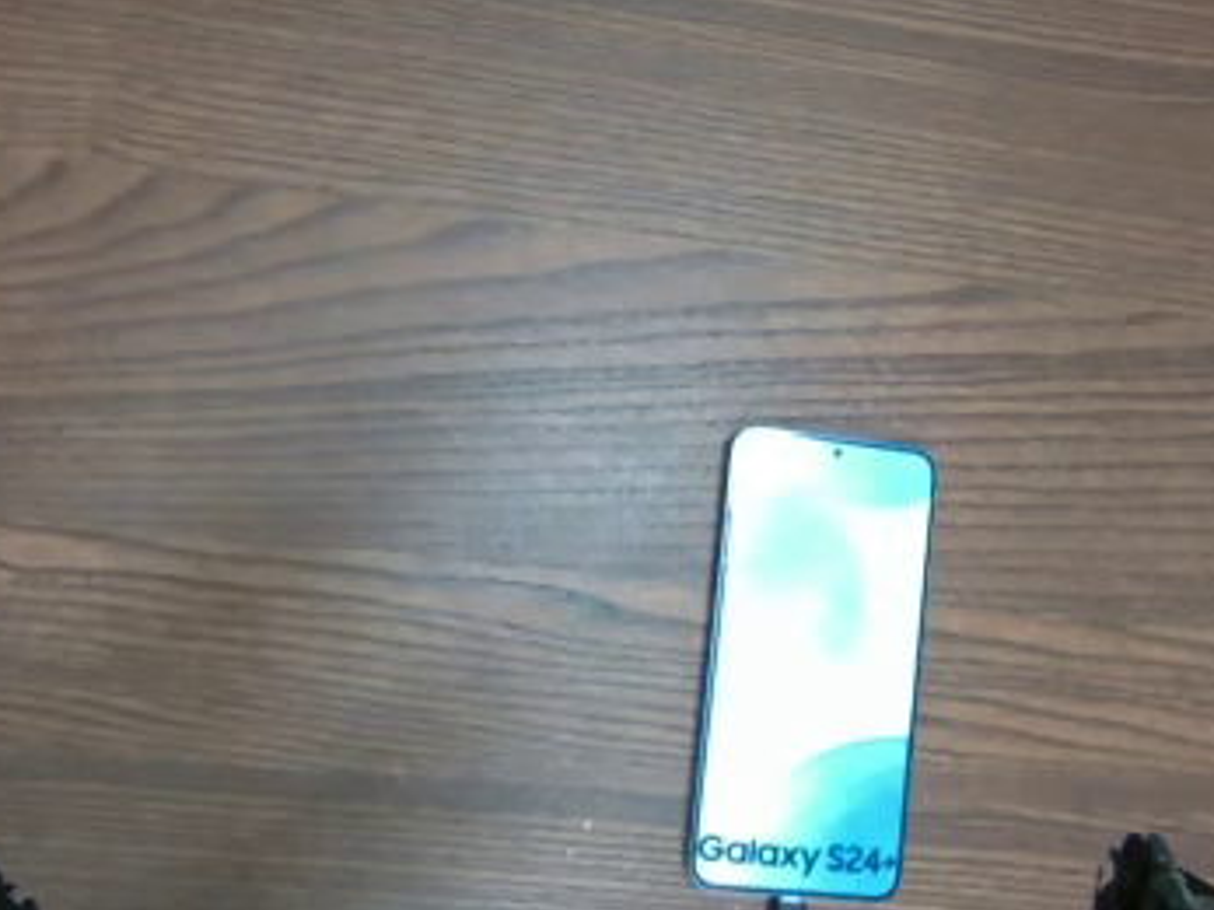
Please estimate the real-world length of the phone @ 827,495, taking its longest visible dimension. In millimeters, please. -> 158 millimeters
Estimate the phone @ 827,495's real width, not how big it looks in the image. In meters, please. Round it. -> 0.07 meters
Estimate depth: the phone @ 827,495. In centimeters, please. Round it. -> 40 centimeters
